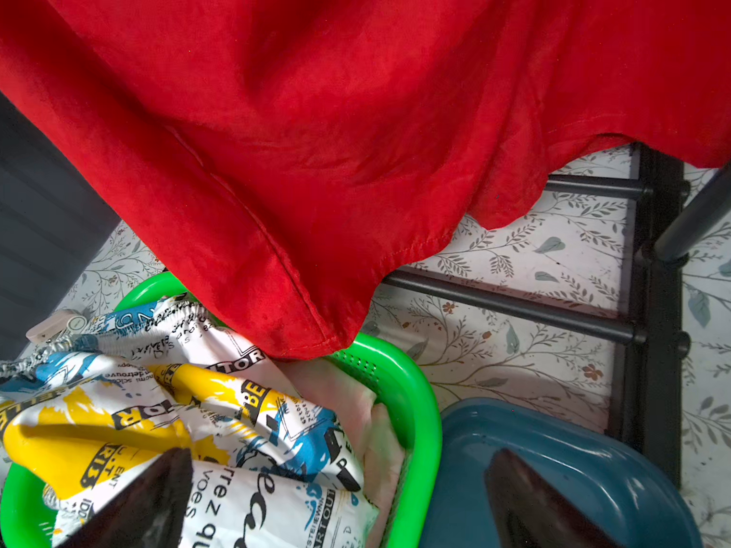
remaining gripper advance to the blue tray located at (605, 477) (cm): 9.9
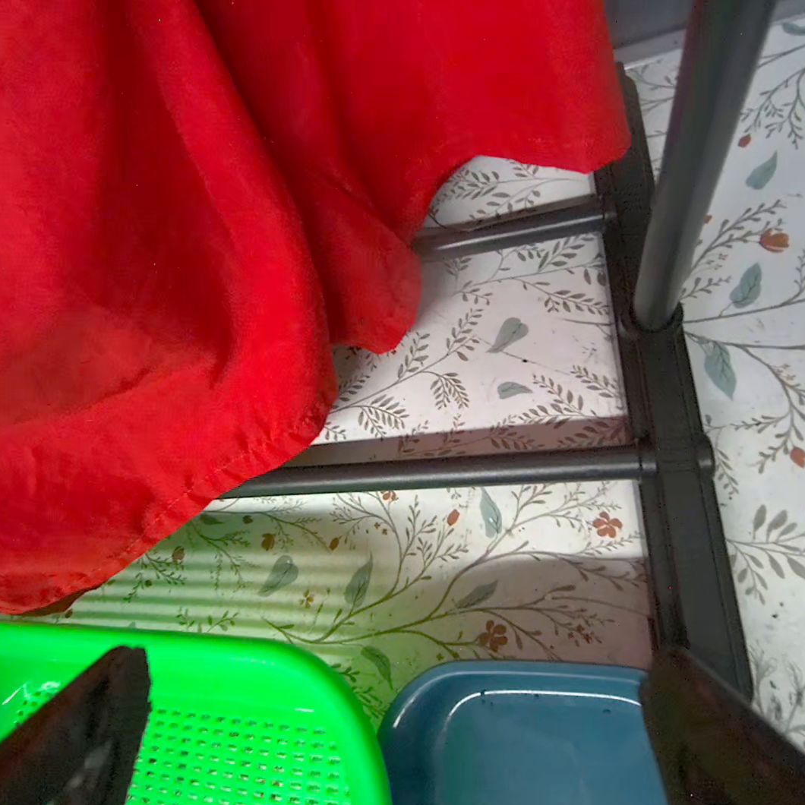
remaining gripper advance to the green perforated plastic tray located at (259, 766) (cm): 12.1
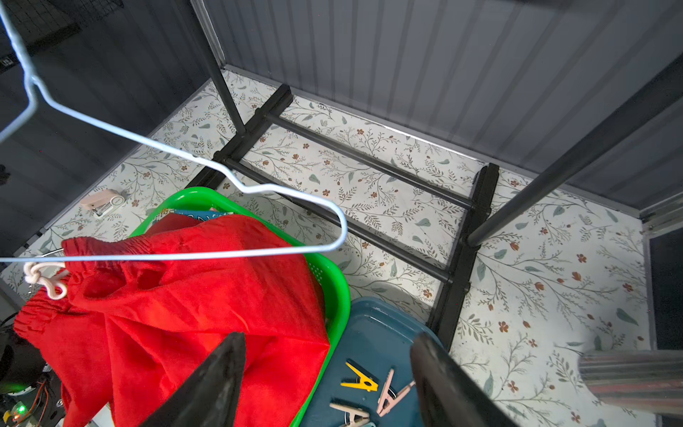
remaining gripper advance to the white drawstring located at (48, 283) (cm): 12.1
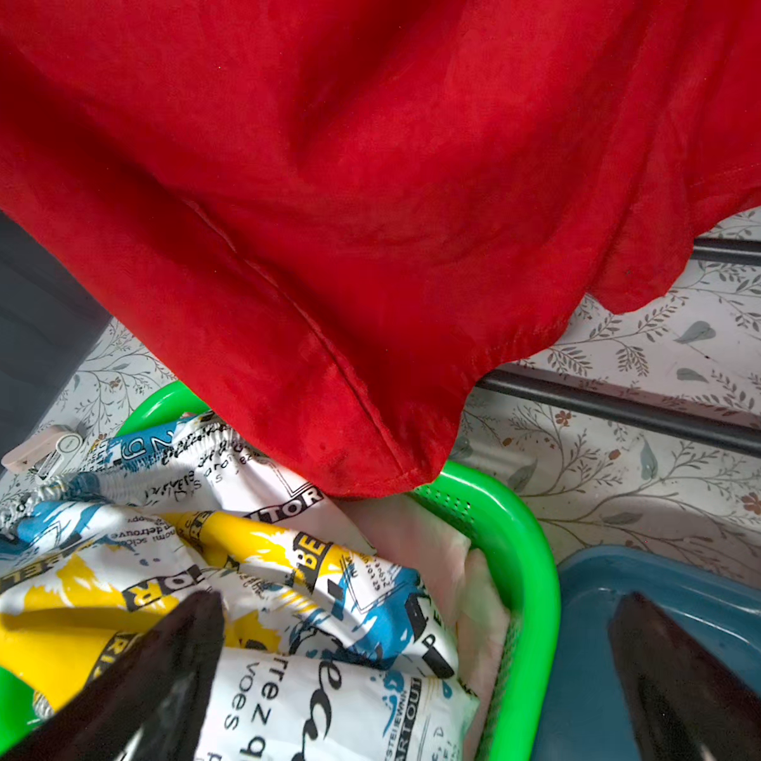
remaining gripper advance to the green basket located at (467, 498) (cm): 14.8
